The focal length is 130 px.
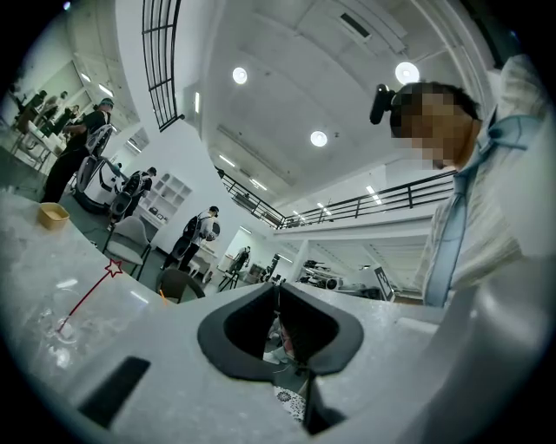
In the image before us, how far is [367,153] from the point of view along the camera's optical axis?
373.8cm

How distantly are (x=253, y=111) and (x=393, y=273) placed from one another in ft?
25.46

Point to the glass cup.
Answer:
(55,324)

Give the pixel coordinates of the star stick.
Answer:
(87, 295)

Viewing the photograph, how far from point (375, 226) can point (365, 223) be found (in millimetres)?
249

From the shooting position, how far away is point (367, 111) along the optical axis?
272.7cm

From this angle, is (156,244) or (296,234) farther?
(296,234)

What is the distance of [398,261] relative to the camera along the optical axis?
2.87 metres

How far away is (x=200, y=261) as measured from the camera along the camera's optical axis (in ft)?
9.49

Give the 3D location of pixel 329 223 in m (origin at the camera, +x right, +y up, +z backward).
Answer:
(1.480, -0.137, -3.684)

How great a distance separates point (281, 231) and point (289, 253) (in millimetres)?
1043

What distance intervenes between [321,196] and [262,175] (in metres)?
3.08

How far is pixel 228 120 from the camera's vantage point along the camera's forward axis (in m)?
4.82

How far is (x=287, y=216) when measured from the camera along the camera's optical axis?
6.63 meters

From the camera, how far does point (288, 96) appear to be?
10.915 ft

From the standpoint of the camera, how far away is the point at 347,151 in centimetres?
404.9

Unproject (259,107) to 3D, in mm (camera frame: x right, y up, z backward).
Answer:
(-716, 4085, -3974)

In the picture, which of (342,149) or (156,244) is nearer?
(156,244)
